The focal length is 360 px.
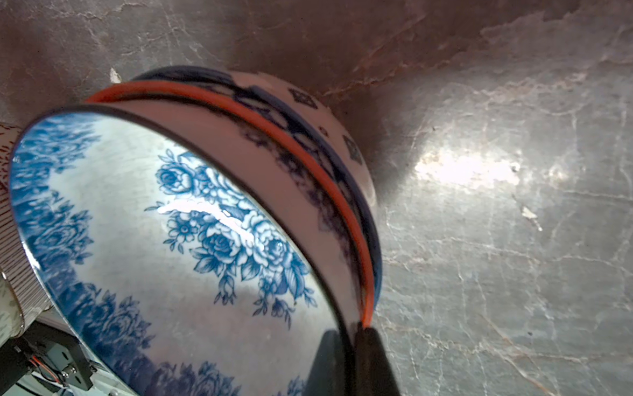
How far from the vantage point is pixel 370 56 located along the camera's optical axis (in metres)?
0.139

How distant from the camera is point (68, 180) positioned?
13.0cm

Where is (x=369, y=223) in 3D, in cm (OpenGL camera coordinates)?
(1.6, -0.6, -10.7)

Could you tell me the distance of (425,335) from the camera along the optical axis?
0.683ft

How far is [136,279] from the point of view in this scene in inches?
6.19

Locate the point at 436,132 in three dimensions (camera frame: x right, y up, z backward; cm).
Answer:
(5.0, 2.6, -14.5)

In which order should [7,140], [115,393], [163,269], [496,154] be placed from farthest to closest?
[115,393] → [7,140] → [163,269] → [496,154]

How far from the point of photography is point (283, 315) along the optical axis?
0.512 ft

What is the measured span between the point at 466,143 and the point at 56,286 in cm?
16.2

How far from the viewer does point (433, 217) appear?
16.7 centimetres

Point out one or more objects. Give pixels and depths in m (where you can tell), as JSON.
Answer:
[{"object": "orange bowl", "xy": [307, 155]}, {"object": "flowered bowl", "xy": [171, 247], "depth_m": 0.163}]

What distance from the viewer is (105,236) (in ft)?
0.488

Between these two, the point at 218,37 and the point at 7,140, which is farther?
the point at 7,140

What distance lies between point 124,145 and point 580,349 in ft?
0.703

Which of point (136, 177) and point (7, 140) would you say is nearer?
point (136, 177)

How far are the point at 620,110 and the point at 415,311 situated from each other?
0.132 meters

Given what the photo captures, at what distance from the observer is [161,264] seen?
0.530ft

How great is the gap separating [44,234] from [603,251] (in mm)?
211
